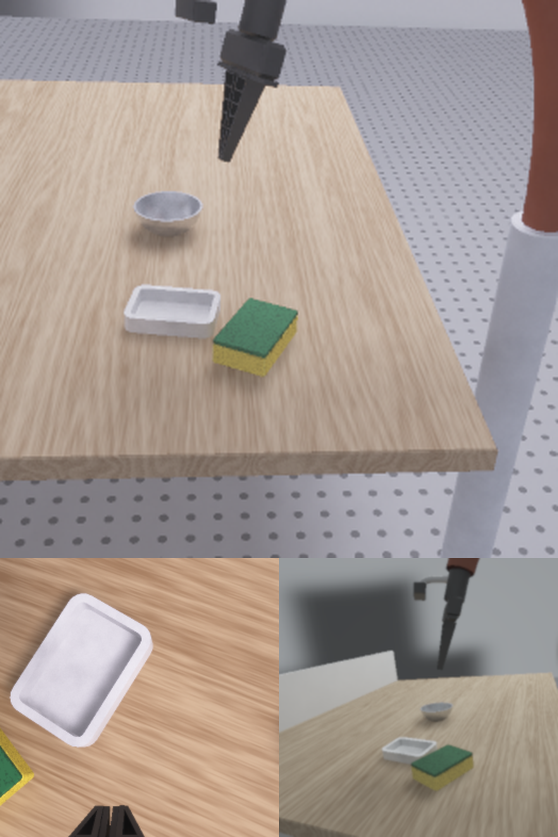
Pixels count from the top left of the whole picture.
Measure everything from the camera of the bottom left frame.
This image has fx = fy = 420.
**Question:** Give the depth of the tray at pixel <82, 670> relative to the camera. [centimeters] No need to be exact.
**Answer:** 33

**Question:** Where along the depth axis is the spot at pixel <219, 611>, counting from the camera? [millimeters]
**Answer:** 327

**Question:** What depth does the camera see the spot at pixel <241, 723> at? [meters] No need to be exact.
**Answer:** 0.31

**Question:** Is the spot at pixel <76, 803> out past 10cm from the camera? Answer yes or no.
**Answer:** yes

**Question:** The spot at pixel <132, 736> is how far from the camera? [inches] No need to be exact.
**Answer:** 13

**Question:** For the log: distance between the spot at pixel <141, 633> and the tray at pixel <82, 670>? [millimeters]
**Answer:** 57

